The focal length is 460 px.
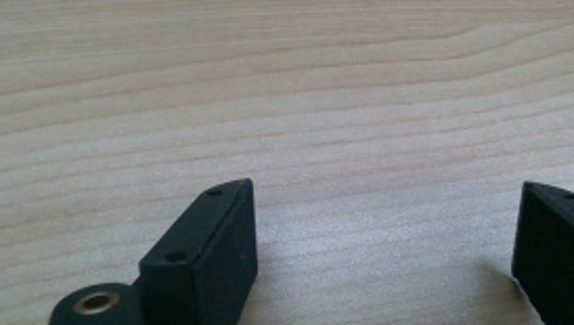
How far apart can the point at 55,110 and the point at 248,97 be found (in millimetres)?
55

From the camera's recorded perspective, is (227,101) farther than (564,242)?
Yes

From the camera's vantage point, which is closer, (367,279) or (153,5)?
(367,279)

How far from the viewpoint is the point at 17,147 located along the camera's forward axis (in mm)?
134

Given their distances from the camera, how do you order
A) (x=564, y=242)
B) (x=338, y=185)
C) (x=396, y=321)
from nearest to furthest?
(x=564, y=242) → (x=396, y=321) → (x=338, y=185)

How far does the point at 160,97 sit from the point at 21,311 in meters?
0.07

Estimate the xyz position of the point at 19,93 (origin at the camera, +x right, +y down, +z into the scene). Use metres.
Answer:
(-0.078, -0.020, 0.145)

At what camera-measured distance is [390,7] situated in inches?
6.18

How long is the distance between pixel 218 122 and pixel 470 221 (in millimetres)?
75

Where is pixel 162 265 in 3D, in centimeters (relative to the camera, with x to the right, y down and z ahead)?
(-1.7, 1.4, 6.6)

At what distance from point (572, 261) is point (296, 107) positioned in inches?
3.37

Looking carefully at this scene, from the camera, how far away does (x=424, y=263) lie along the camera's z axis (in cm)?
10.7

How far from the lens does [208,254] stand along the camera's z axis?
6.9cm

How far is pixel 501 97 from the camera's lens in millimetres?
132

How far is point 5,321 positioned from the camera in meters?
0.11

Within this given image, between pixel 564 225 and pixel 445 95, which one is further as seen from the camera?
pixel 445 95

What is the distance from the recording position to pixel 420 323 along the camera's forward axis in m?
0.10

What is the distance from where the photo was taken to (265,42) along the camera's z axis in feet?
0.49

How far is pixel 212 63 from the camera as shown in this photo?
0.15m

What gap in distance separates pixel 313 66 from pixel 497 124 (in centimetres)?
5.9

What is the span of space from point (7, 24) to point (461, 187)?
0.15 m

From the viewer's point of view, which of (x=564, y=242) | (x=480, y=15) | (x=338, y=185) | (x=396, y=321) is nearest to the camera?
(x=564, y=242)

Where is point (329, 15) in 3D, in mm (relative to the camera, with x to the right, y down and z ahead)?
(15, -49, 156)
